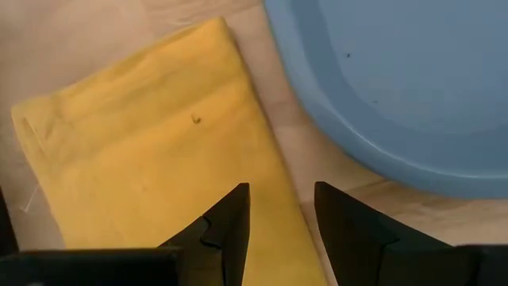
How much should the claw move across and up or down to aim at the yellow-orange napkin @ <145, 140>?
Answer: 6.4 cm to the left; 1.5 cm up.
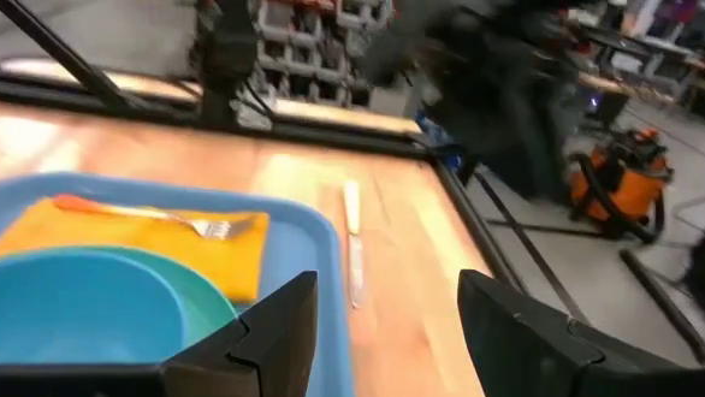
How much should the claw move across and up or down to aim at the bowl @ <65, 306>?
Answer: 19.6 cm to the left; 8.5 cm down.
